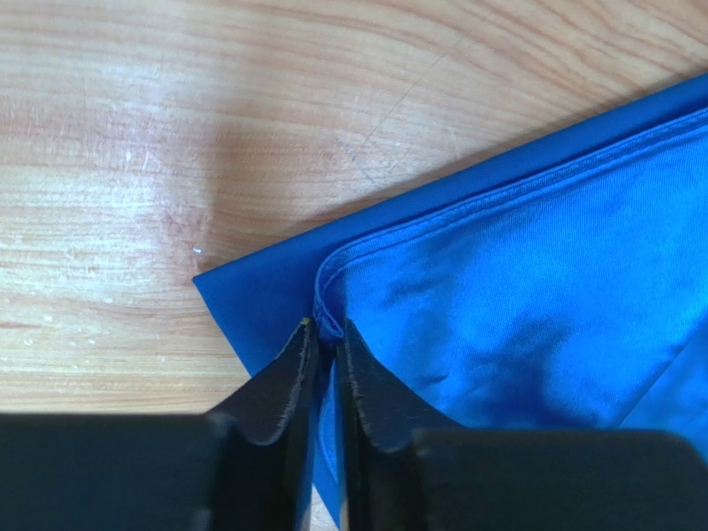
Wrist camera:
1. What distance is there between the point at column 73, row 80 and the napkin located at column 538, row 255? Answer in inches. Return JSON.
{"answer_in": 5.7}
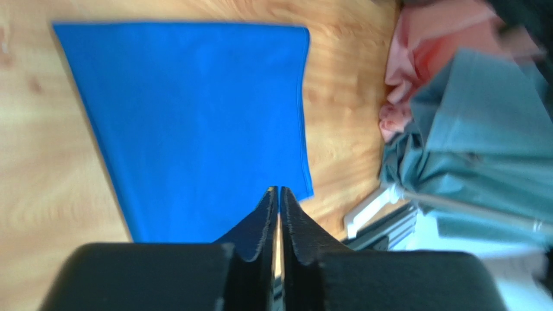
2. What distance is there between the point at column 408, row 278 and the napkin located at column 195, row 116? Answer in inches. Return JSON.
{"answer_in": 10.6}
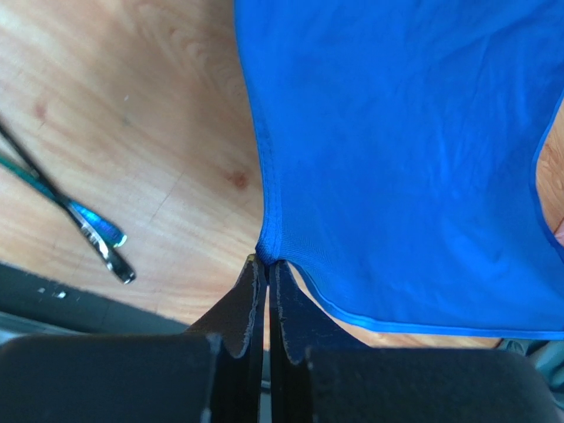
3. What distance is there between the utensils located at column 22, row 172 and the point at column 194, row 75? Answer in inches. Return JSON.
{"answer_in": 4.6}
